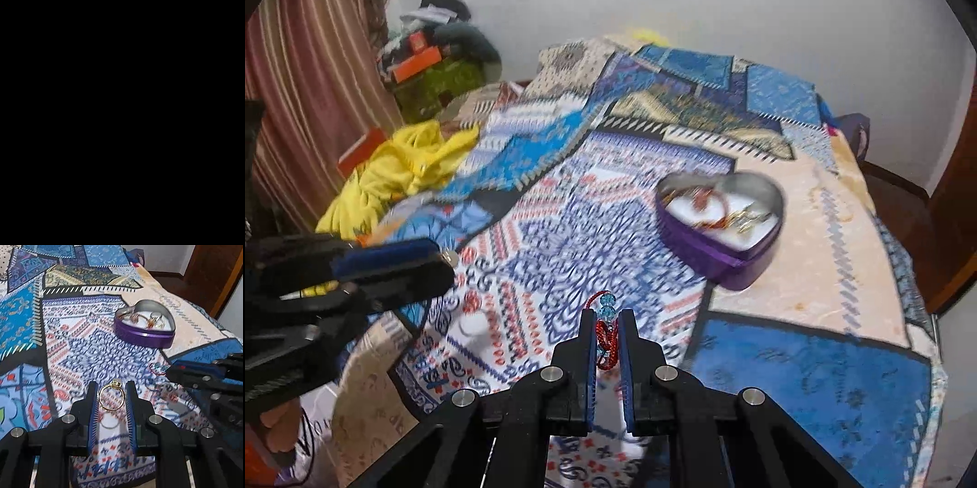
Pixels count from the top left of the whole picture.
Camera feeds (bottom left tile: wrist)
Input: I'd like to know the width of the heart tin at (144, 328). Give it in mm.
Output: 96
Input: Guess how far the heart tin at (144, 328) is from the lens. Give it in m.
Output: 0.243
